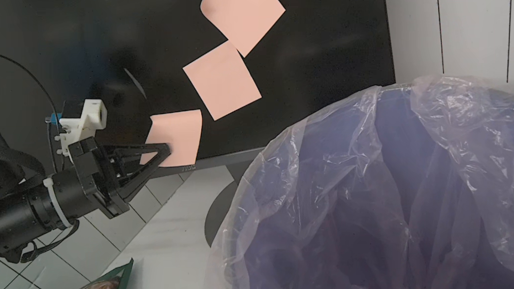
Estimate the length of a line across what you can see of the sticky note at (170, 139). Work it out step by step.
Actual size ≈ 7.3 cm
Endpoints: (146, 141), (200, 137)
Size in pixels = √((200 − 146)² + (141 − 137)²) = 54 px
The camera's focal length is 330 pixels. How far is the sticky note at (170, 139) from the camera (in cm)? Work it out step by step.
Distance = focal length × actual size / size in pixels = 330 × 7.3 / 54 = 44.6 cm
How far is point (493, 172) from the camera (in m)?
0.26
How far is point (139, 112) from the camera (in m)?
0.47
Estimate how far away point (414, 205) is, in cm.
35.1
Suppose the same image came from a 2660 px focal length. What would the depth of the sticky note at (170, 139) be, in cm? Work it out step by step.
Distance = focal length × actual size / size in pixels = 2660 × 7.3 / 54 = 359.6 cm
